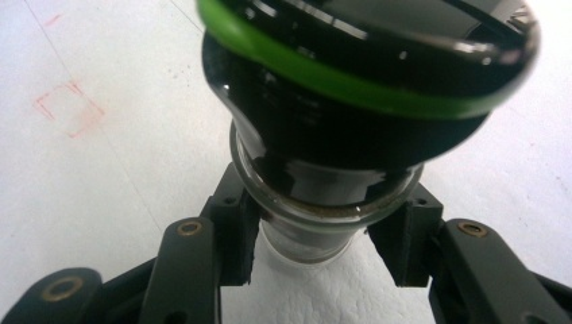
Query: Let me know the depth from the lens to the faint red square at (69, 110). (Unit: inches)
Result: 7.2
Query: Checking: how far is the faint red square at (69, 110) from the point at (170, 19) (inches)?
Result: 3.8
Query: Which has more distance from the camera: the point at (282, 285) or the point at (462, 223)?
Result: point at (282, 285)
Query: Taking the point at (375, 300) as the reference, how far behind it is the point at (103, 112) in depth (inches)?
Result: 2.0
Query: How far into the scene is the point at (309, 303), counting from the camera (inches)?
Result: 5.1
